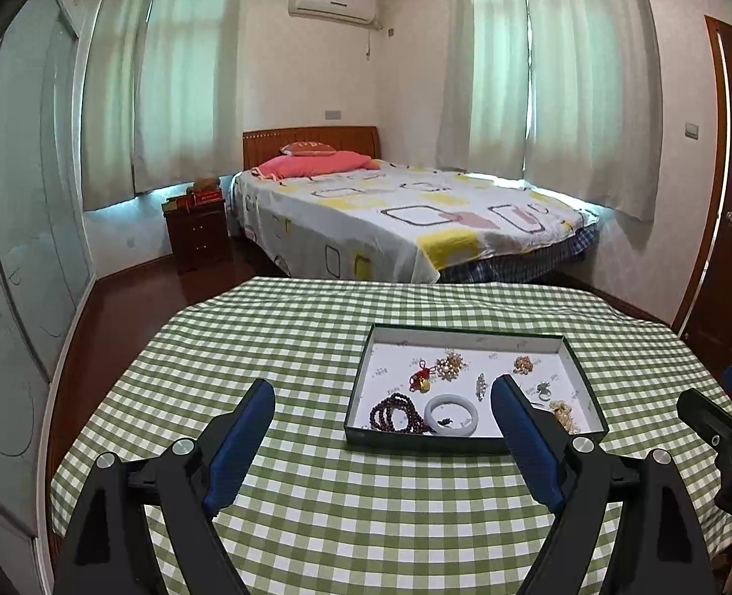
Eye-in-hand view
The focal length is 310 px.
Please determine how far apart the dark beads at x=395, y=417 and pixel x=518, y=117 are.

2.03 meters

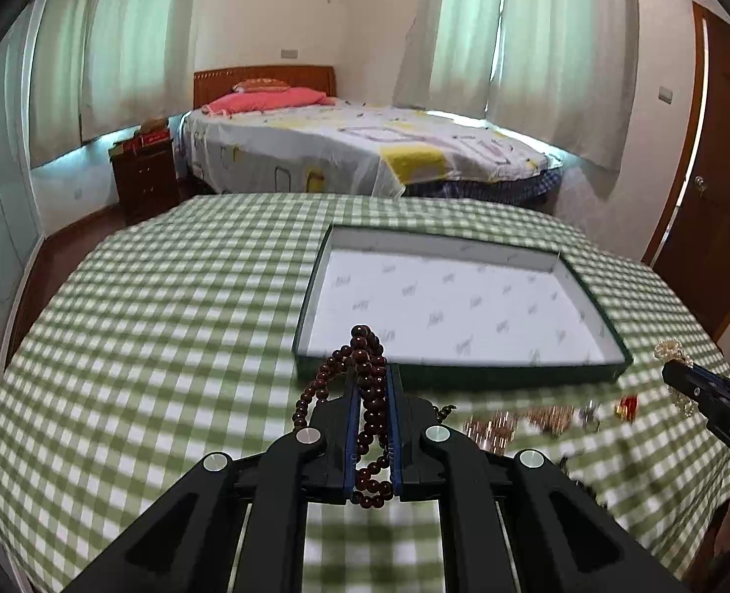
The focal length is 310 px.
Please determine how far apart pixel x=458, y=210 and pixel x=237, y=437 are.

0.55 meters

